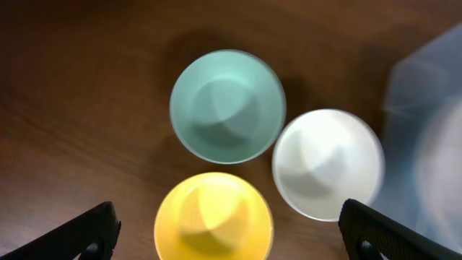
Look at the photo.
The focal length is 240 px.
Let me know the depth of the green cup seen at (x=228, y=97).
29.3 cm
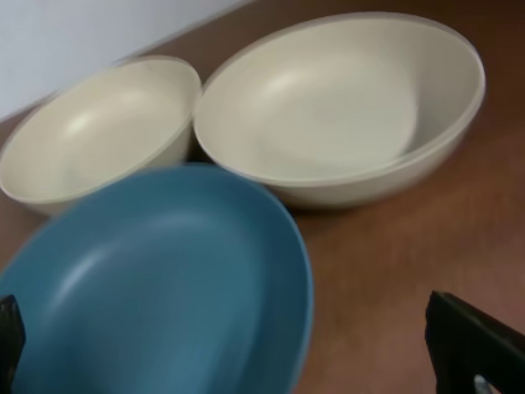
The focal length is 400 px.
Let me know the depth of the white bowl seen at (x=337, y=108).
34.9 cm
